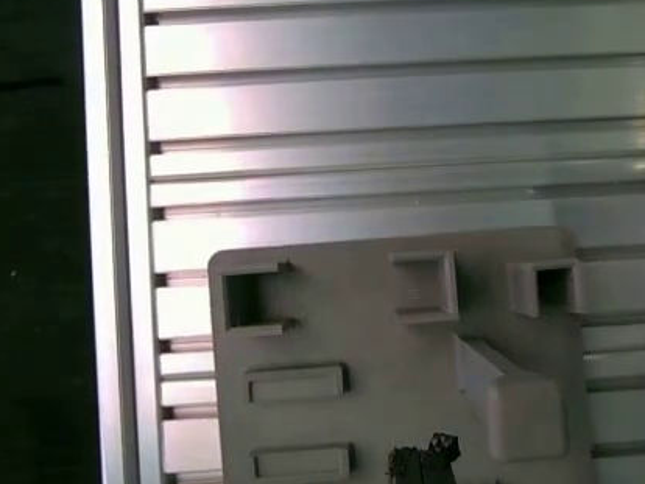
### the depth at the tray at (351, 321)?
Roughly 36.4 cm from the viewpoint.

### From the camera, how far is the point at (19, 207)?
Looks like 126.3 cm.

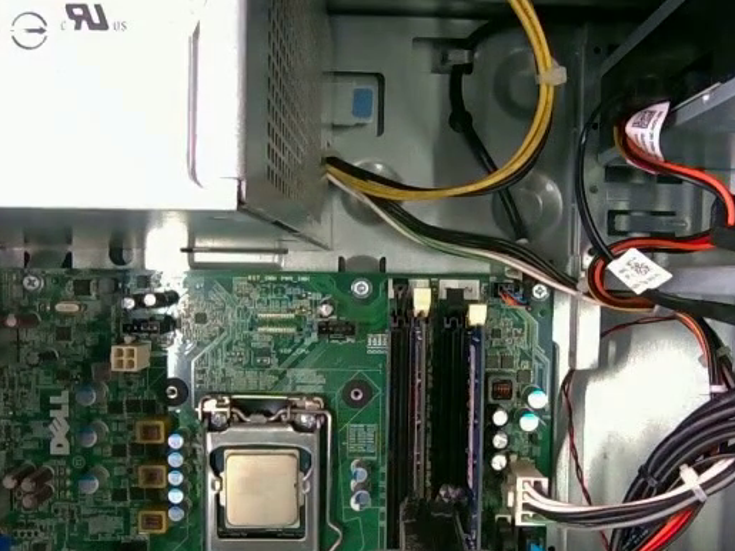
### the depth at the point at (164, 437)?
Roughly 22.7 cm from the viewpoint.

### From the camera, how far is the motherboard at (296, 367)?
Looks like 23.4 cm.

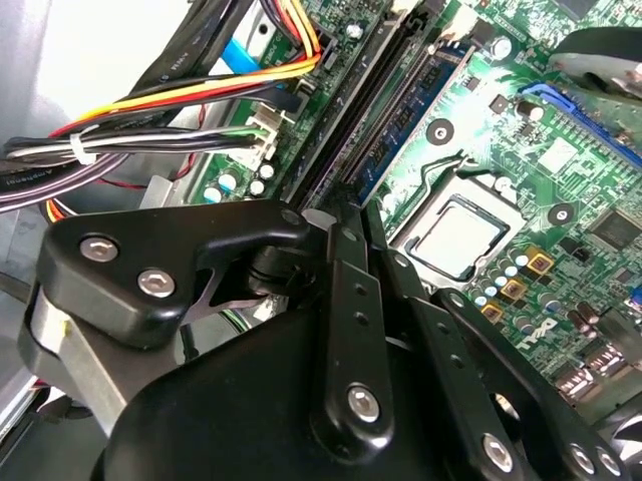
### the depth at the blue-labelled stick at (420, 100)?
Roughly 16.0 cm from the viewpoint.

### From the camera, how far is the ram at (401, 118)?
Looks like 16.3 cm.

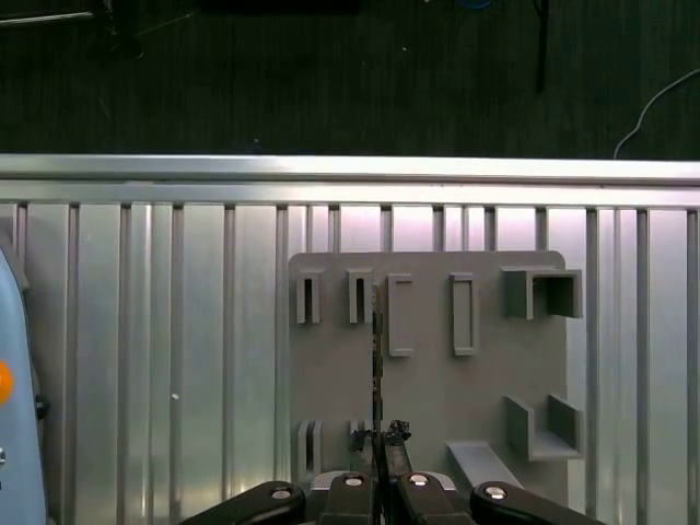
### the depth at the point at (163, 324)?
Roughly 32.6 cm from the viewpoint.

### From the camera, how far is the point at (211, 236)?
Looks like 32.8 cm.

